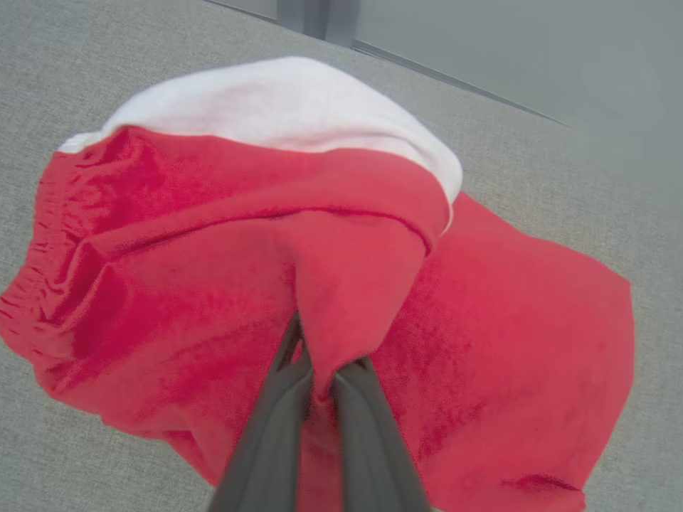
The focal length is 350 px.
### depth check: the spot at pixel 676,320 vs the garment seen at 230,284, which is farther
The spot at pixel 676,320.

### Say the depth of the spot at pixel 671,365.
Around 0.229 m.

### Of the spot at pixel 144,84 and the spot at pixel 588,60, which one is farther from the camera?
The spot at pixel 588,60.

